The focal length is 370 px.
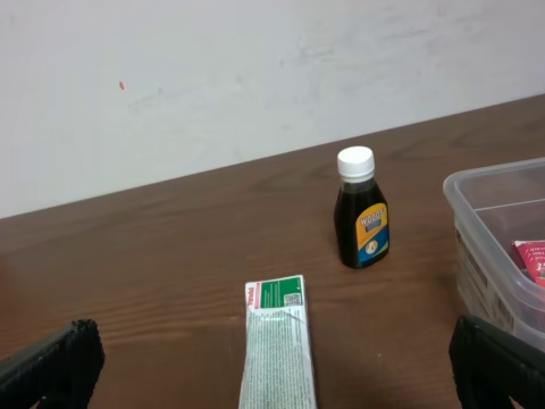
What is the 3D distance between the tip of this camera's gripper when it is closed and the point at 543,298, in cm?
14.7

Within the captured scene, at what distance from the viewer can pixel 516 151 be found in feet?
1.540

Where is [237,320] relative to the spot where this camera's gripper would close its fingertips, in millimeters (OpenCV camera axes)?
(-29, 70, 233)

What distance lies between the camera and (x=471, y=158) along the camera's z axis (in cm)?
47.9

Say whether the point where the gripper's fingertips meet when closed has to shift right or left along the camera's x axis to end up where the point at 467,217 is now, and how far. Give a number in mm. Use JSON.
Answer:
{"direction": "right", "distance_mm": 123}

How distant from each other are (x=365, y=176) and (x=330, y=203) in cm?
15.5

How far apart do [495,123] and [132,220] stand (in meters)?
0.556

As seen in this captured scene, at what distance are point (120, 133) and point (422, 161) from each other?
1.504 feet

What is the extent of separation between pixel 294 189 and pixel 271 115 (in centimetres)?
14.6

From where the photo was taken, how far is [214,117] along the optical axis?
1.914 ft

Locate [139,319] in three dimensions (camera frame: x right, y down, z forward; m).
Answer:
(-0.130, 0.112, 0.356)

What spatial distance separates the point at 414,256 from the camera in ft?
1.146

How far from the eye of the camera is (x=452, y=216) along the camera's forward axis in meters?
0.387

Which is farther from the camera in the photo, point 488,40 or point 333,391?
point 488,40

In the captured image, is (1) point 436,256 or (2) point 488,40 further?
(2) point 488,40

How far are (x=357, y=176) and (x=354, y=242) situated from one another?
63mm

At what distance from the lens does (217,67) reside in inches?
21.46

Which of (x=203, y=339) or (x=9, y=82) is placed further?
(x=9, y=82)

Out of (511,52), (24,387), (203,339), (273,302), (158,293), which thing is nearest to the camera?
(24,387)

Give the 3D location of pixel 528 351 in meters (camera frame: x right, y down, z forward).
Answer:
(0.050, 0.029, 0.072)

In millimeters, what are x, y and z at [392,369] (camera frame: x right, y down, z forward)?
(84, 116, 258)

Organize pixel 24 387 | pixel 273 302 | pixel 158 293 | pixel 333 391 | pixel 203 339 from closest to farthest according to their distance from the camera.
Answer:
pixel 24 387, pixel 333 391, pixel 273 302, pixel 203 339, pixel 158 293

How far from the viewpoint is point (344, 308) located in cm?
31.4

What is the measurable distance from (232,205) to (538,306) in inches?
15.22

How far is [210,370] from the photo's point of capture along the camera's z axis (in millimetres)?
290

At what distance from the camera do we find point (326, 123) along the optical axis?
1.961 ft

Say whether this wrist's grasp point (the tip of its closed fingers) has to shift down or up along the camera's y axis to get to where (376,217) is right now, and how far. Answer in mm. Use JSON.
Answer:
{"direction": "up", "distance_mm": 23}
